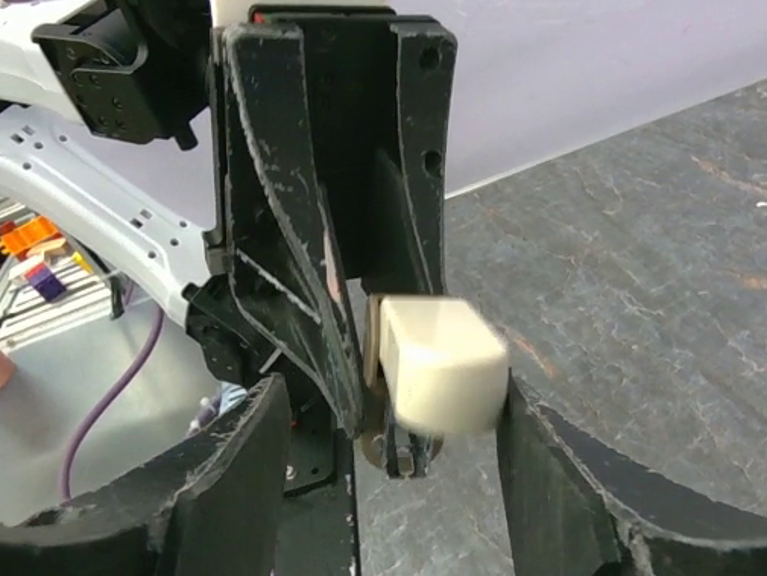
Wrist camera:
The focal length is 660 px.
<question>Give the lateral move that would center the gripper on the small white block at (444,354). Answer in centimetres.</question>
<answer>1.0 cm right</answer>
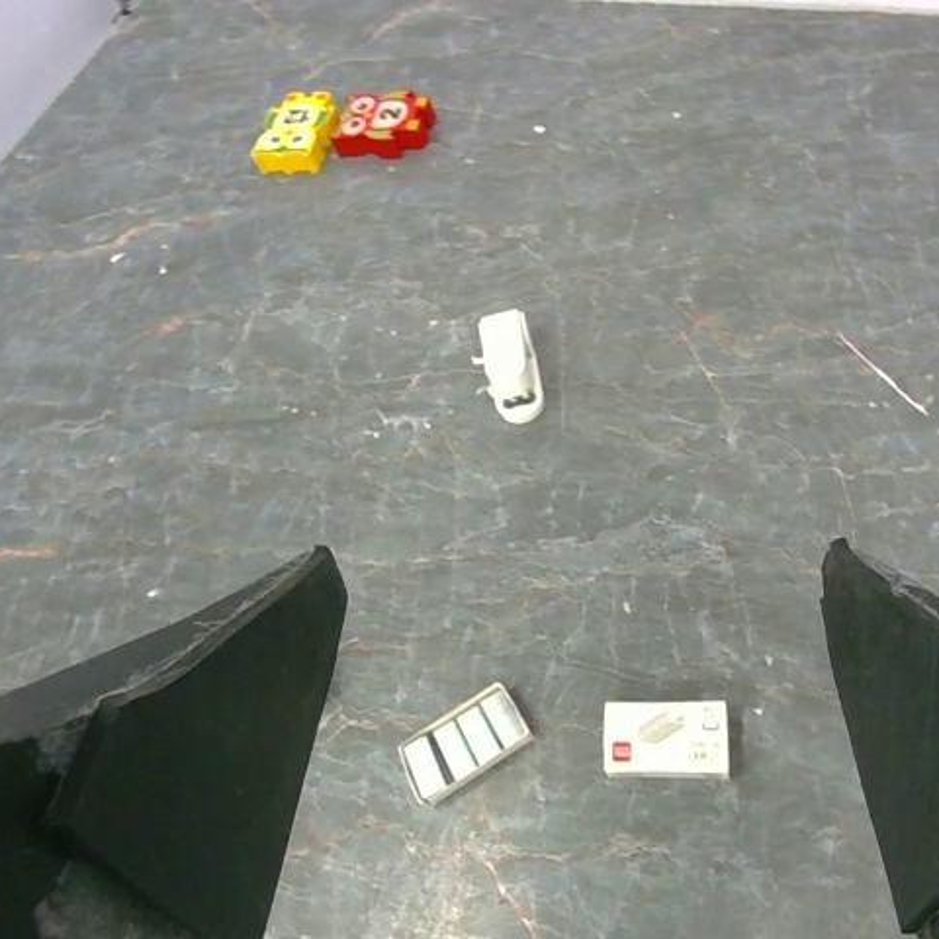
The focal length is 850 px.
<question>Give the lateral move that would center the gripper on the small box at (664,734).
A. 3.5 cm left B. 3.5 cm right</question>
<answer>B.</answer>
